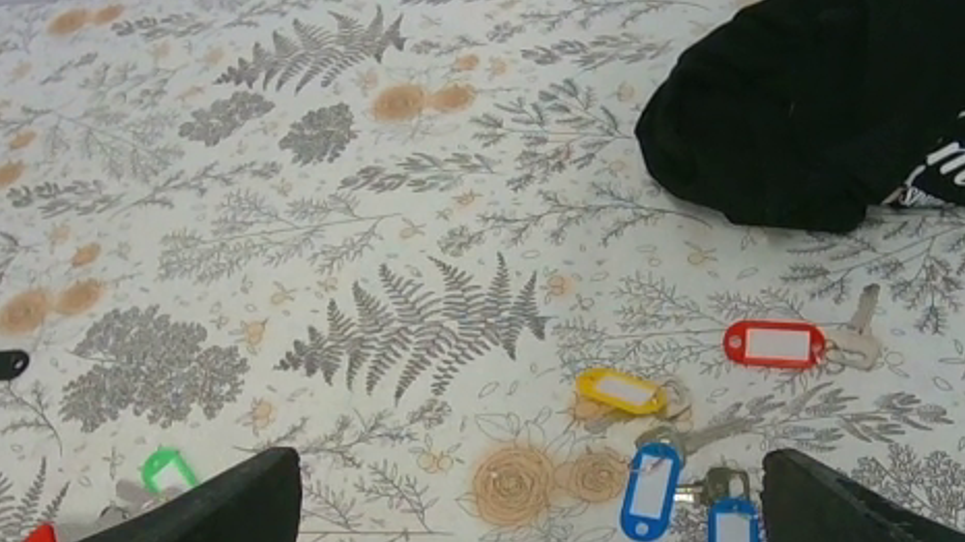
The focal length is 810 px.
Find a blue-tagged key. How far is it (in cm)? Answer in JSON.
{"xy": [657, 464], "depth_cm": 37.5}
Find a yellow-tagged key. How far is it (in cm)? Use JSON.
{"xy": [624, 392], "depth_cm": 39.4}
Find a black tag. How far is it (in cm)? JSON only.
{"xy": [3, 365], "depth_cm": 50.0}
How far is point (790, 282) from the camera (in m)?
0.423
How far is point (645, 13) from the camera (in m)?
0.569
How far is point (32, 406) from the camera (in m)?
0.479
